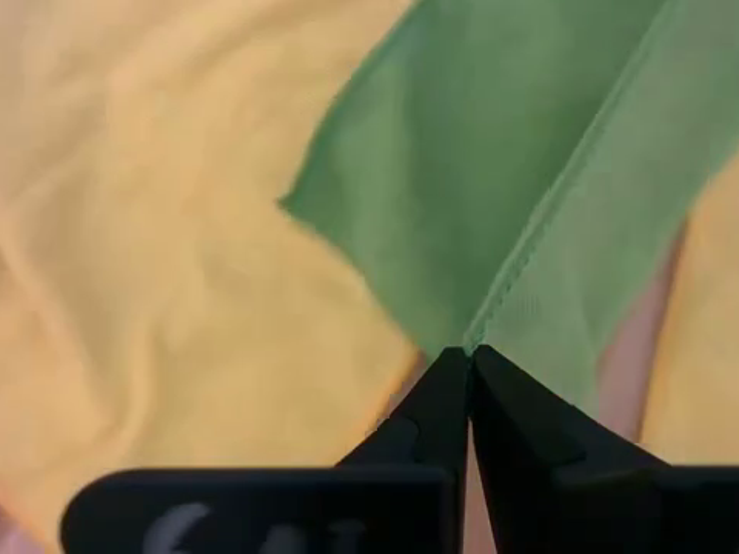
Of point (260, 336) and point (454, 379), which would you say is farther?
point (260, 336)

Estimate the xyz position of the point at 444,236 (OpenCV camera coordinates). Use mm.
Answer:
(33, -18, 214)

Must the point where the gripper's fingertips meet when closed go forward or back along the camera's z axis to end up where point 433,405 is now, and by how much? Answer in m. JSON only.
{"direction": "back", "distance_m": 0.033}

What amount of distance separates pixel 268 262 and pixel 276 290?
12 millimetres

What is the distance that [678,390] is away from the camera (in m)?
0.211

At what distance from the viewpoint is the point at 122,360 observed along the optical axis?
20.4 cm

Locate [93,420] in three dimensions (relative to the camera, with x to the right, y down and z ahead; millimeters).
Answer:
(-105, 55, 200)

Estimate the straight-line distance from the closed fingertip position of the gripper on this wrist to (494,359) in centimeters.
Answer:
1.4

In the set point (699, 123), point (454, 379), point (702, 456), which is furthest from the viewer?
point (699, 123)

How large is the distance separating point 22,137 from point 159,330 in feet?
0.321

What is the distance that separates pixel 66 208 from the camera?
0.213 metres

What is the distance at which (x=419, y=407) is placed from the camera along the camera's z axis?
7.4 cm

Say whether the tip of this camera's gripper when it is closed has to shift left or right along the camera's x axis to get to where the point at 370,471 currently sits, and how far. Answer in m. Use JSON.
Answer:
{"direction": "left", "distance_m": 0.021}

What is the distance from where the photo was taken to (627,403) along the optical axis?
21.1 cm

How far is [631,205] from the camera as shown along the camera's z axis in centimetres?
22.1

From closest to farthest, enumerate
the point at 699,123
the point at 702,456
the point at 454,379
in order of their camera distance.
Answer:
the point at 454,379 < the point at 702,456 < the point at 699,123

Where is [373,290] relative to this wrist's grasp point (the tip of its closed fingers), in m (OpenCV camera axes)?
(-0.019, -0.015, 0.106)

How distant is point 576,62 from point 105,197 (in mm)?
217

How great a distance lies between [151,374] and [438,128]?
0.157 meters

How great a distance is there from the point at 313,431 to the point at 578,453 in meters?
0.158

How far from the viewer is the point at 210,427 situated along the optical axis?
201 mm

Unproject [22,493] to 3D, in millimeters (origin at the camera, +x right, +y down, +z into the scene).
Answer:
(-127, 80, 195)

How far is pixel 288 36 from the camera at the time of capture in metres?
0.232

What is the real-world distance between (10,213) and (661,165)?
28.3 centimetres

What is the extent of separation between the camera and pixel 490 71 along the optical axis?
0.225m

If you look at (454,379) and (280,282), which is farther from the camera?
(280,282)

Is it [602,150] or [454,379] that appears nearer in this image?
[454,379]
